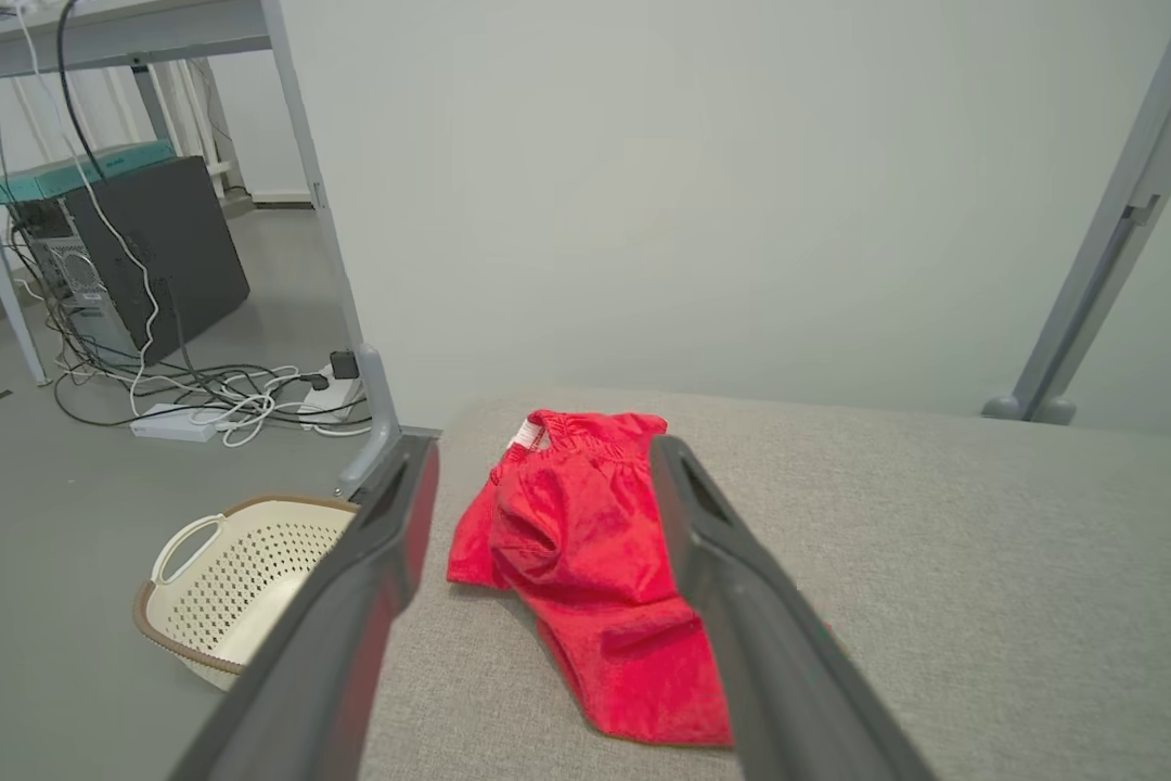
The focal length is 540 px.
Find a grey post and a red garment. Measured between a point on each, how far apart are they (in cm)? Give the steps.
Grey post: at (1134, 193), depth ≈ 56.1 cm
Red garment: at (561, 540), depth ≈ 26.6 cm
Offset in the image plane ≈ 70.1 cm
Depth offset = 56.1 − 26.6 = 29.5 cm
Straight-line distance = √(offset in the image plane² + depth offset²) = √(70.1² + 29.5²) = 76.1 cm
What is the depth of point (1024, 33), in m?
0.512
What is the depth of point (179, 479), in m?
1.050
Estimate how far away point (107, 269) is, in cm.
128.7
